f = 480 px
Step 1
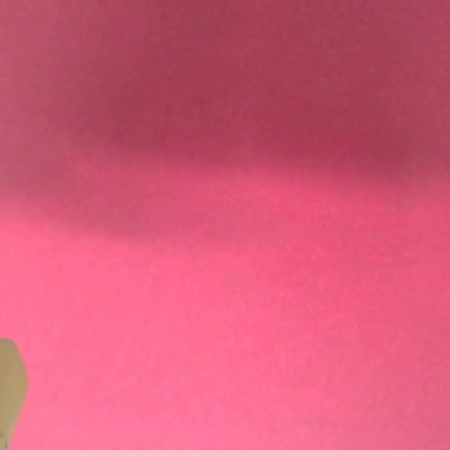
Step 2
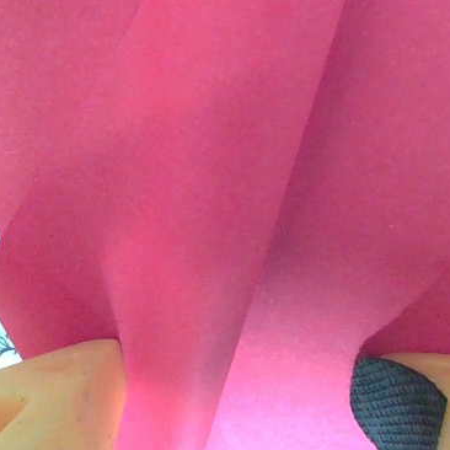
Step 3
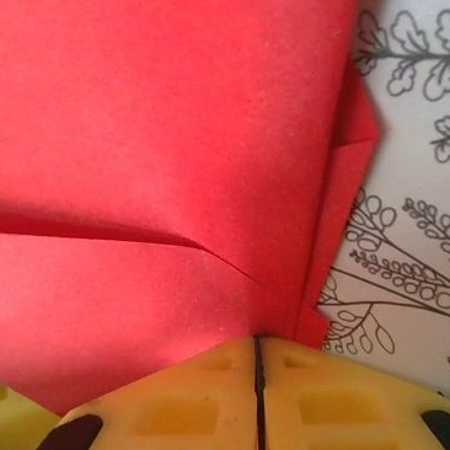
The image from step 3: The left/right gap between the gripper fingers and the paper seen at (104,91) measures 2 cm left.
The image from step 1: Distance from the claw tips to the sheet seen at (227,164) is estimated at 6 cm.
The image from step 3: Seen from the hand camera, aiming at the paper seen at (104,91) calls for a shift up.
